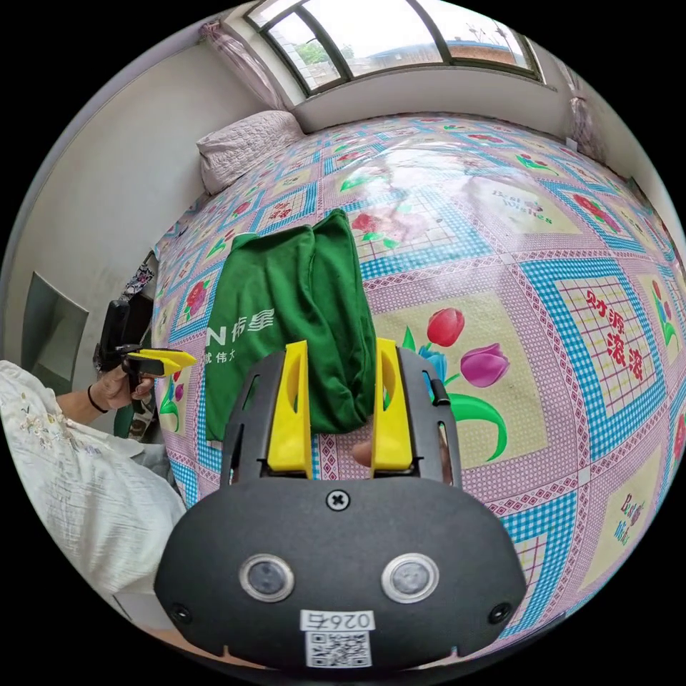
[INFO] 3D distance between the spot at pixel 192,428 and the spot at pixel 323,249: 44.4cm
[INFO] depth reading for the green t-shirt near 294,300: 30.5cm
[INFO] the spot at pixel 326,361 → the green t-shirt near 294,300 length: 12.8cm
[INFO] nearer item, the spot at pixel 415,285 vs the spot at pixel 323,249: The spot at pixel 415,285
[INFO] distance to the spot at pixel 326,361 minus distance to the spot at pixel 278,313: -6.7cm
